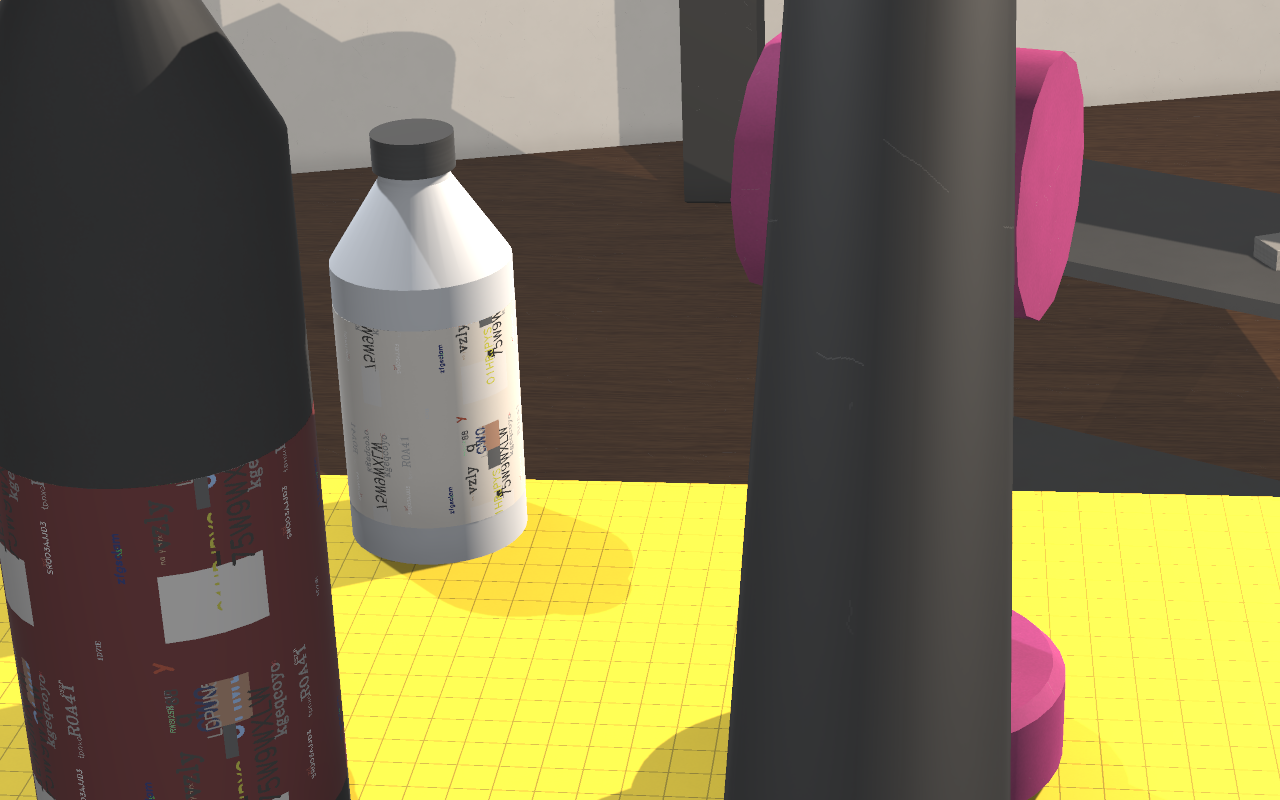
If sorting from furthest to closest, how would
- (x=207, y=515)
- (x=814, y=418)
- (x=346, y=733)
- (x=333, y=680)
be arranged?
(x=346, y=733), (x=333, y=680), (x=207, y=515), (x=814, y=418)

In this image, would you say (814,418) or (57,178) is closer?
(814,418)

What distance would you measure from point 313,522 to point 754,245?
14.6cm

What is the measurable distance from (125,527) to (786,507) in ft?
0.643

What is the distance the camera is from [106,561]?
642 millimetres

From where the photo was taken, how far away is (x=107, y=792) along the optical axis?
2.207ft

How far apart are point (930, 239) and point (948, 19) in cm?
6.7

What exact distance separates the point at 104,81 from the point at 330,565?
34.9 cm

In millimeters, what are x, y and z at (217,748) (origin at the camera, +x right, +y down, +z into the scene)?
(-113, 93, 668)

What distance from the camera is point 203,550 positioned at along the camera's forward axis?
0.645 metres

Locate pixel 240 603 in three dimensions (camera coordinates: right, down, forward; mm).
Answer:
(-105, 53, 656)

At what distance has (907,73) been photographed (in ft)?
1.910

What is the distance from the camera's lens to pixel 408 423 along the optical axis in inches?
35.36

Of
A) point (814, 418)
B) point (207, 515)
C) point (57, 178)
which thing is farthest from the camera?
point (207, 515)

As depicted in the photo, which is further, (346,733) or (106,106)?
(346,733)

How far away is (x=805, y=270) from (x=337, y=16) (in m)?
3.539

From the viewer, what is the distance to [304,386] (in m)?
0.663

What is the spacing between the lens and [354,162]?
4113 millimetres

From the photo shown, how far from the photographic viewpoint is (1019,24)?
13.808ft

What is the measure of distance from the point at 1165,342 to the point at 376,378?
258.2 centimetres

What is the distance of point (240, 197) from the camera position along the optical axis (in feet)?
2.034

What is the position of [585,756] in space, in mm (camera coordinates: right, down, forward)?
(-17, 114, 799)
